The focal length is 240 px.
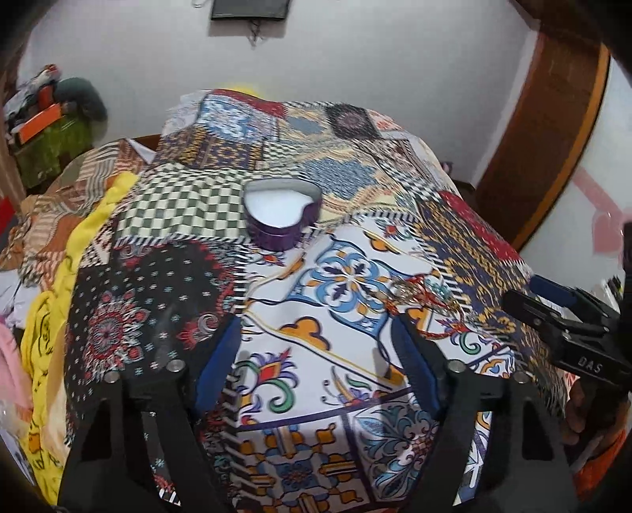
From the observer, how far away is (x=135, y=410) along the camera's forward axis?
0.164ft

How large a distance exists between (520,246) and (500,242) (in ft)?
3.378

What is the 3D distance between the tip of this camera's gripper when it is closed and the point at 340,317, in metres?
0.043

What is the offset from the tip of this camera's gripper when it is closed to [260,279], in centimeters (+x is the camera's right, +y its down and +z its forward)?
(-5.2, -1.2, 8.7)

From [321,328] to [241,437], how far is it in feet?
0.289

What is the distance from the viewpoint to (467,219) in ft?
1.186

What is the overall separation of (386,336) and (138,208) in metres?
0.326

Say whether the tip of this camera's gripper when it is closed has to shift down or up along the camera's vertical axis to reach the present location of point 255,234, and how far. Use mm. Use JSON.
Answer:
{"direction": "up", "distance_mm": 57}

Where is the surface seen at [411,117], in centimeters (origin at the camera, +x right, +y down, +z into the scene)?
(66.6, -97.0, 141.9)

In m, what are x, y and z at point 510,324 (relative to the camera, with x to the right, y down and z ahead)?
(0.179, 0.065, 0.164)

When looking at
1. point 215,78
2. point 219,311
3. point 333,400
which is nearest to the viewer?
point 333,400

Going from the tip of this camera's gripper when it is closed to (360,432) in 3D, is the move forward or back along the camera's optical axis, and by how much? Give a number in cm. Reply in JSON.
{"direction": "back", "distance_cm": 3.1}

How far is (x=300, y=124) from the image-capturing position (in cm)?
66.3

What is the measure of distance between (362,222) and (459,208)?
0.249m

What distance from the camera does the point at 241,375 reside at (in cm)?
13.4

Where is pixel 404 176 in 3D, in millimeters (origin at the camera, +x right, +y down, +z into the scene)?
(183, -164, 468)

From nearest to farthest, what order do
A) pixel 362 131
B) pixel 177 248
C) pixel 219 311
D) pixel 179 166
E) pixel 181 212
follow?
pixel 219 311
pixel 177 248
pixel 181 212
pixel 179 166
pixel 362 131

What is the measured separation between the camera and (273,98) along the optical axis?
1.196 m

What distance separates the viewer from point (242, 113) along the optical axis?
51.7 cm

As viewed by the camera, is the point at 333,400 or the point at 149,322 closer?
the point at 333,400

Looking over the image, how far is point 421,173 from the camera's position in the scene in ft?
1.906

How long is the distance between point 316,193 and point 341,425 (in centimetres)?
26.0

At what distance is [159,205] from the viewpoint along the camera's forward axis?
0.885ft

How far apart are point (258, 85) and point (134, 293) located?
1.376m

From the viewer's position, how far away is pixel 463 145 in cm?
163.6

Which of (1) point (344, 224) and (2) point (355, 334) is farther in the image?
(1) point (344, 224)

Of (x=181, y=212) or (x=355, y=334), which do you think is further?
(x=181, y=212)
